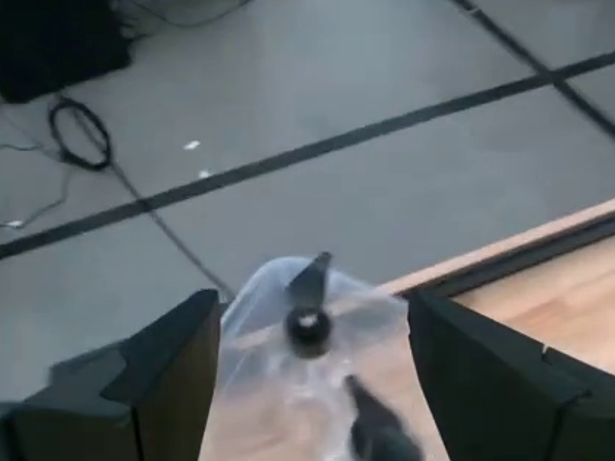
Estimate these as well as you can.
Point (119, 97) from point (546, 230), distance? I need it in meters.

approx. 1.97 m

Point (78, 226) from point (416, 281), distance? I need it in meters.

approx. 1.49 m

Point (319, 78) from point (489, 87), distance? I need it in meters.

approx. 0.70 m

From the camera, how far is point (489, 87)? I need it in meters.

approx. 1.99 m

